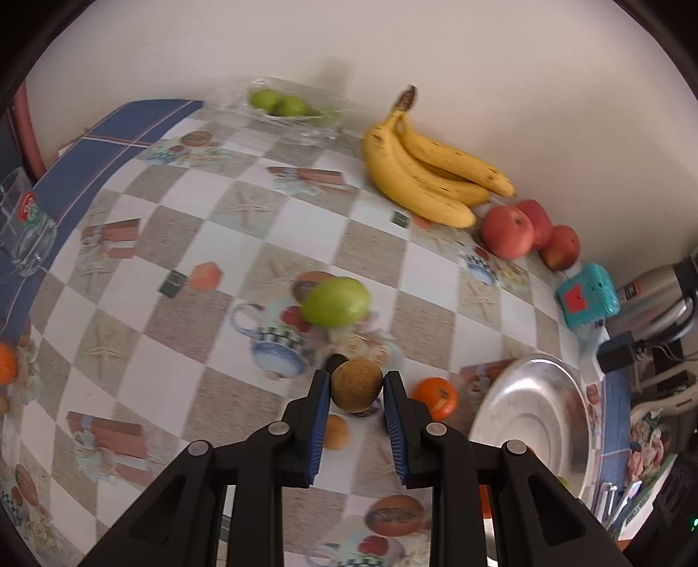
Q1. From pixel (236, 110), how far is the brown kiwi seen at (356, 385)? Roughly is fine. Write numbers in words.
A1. Three hundred fifty-two millimetres

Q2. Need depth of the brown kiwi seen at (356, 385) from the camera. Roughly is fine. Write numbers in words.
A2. One hundred fifteen millimetres

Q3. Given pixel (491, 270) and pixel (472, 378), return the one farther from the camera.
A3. Pixel (491, 270)

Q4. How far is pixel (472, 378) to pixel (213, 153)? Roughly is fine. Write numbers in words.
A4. Three hundred ninety-eight millimetres

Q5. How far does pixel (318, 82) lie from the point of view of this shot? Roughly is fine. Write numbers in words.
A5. Two hundred ninety-seven millimetres

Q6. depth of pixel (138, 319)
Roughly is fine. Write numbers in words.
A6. One hundred seventy-five millimetres

